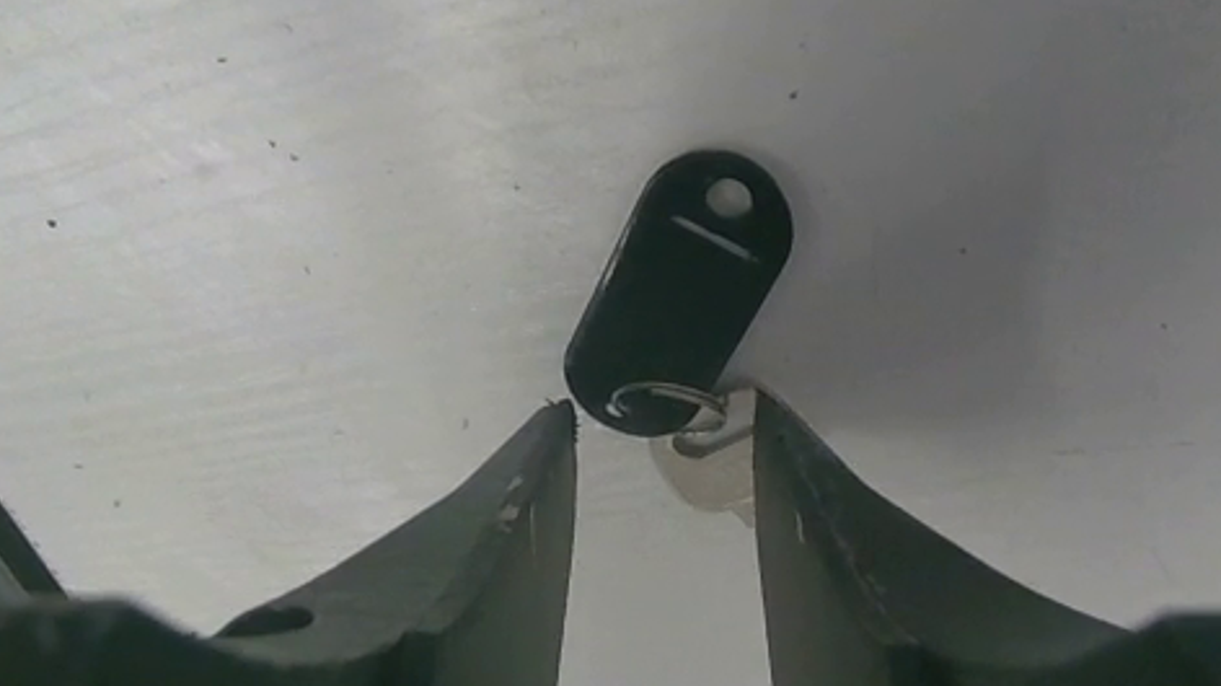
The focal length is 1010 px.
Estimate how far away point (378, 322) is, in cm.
15.8
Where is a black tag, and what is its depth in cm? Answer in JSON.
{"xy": [699, 260], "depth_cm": 13.9}
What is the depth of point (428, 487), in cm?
17.4
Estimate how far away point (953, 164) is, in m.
0.130
